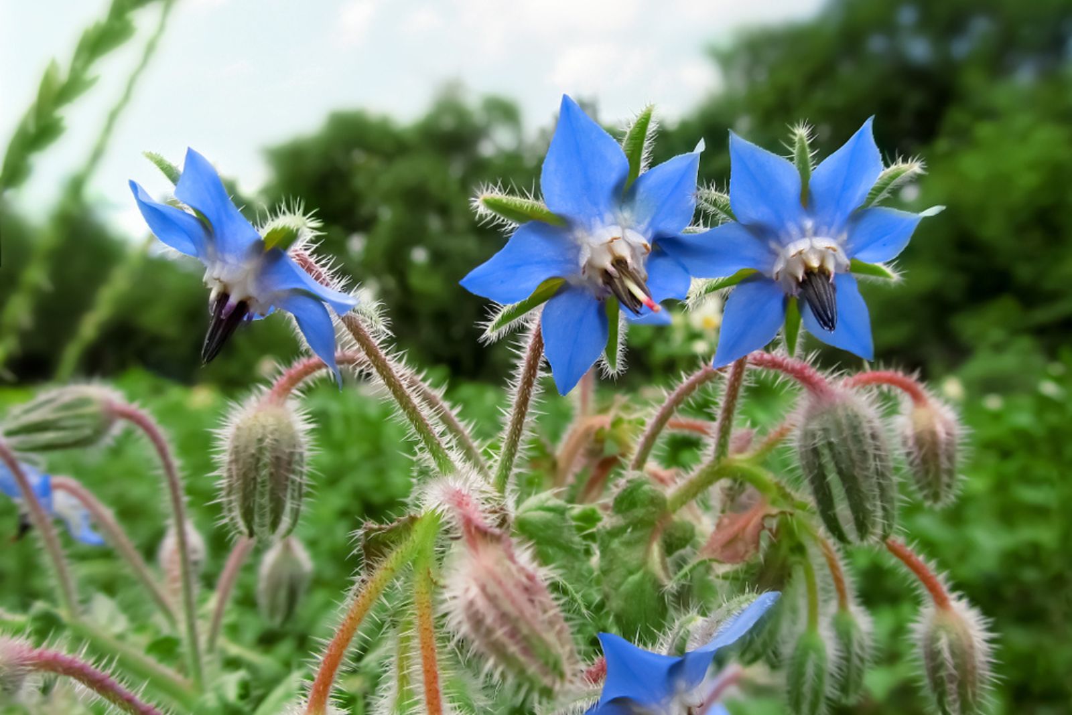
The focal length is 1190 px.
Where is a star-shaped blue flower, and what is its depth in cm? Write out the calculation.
Location: (595, 244)
Opposite edges: (555, 381), (627, 159)
Size in pixels = sqrt((627 - 555)^2 + (381 - 159)^2) = 233 px
Real size: about 1.8 cm
Distance from the camera = focal length * real size / size in pixels = 1190 * 1.8 / 233 = 9.2 cm
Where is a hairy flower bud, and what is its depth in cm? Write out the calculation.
Location: (848, 466)
Opposite edges: (827, 394), (867, 538)
Size in pixels = sqrt((867 - 827)^2 + (538 - 394)^2) = 149 px
Real size: about 1.3 cm
Distance from the camera = focal length * real size / size in pixels = 1190 * 1.3 / 149 = 10.4 cm
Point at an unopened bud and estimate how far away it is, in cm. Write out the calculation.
Location: (508, 613)
Opposite edges: (465, 536), (560, 686)
Size in pixels = sqrt((560 - 465)^2 + (686 - 536)^2) = 178 px
Real size: about 1.3 cm
Distance from the camera = focal length * real size / size in pixels = 1190 * 1.3 / 178 = 8.7 cm
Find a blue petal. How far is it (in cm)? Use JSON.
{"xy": [582, 168], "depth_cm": 9.2}
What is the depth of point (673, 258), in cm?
9.4
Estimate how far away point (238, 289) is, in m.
0.093
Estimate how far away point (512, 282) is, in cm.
9.1
